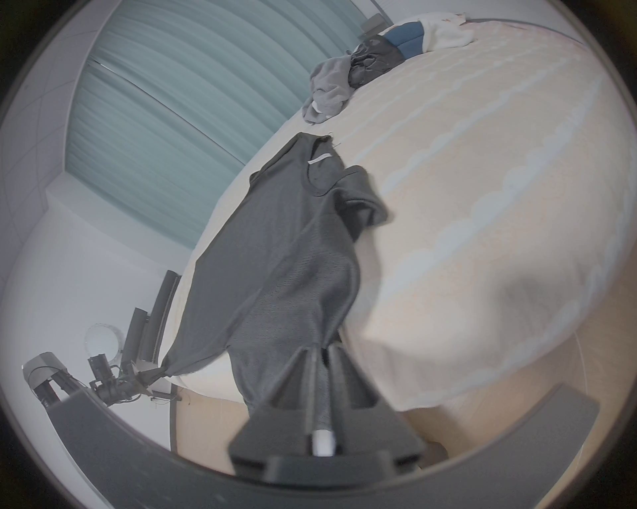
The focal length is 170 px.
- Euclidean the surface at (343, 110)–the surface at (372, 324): 0.427 meters
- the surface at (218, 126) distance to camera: 1.224 meters
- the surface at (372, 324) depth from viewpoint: 0.097 meters
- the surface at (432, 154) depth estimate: 0.115 meters
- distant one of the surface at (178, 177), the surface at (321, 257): The surface at (178, 177)
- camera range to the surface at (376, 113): 0.210 meters
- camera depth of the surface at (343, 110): 0.314 meters
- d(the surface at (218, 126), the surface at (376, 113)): 1.735 meters
